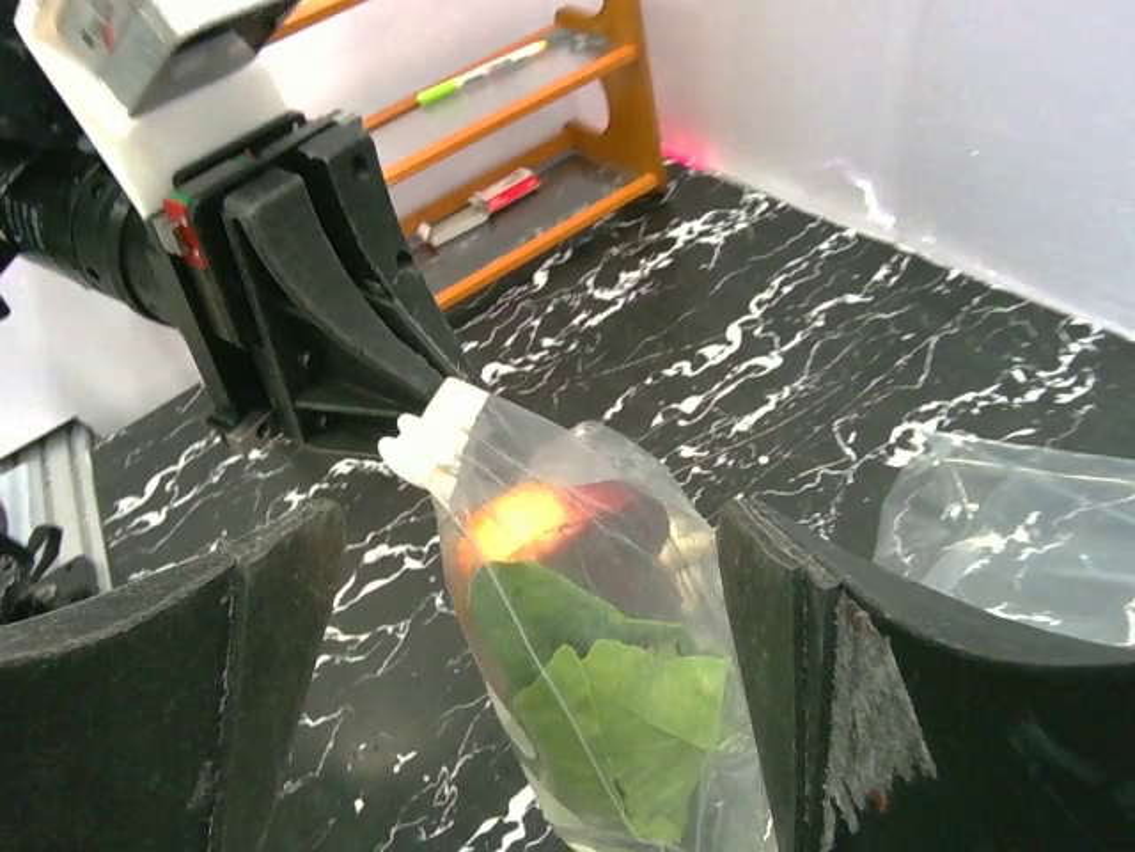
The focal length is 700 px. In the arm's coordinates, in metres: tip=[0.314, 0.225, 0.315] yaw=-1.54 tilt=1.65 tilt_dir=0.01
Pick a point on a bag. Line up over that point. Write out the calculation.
Bag: pixel (612, 586)
Going straight down, the gripper lands at: (575, 615)
Offset right in the picture ≈ 0.009 m
Offset up in the picture ≈ 0.010 m
Picture right, in the arm's axes = (cos(yaw), sin(yaw)) = (cos(-1.54), sin(-1.54)) = (0.031, -1.000)
Picture up, in the arm's axes = (-sin(yaw), cos(yaw)) = (1.000, 0.031)
Move = offset right · picture right + offset up · picture up = 0.009 · (0.031, -1.000) + 0.010 · (1.000, 0.031) = (0.010, -0.009) m
New position = tip + move = (0.314, 0.225) + (0.010, -0.009) = (0.324, 0.216) m
Distance to move = √(0.010² + (-0.009)²) = 0.013 m
Lined up to begin with (within 0.02 m)? 0.013 < 0.02, so yes
